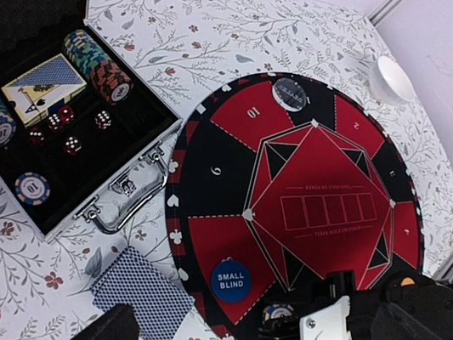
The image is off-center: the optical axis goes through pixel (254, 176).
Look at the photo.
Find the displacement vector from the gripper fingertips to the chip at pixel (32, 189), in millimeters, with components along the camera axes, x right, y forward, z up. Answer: -225, 142, 39
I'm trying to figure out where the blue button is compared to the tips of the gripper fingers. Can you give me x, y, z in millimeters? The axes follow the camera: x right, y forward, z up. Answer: -26, 220, -63
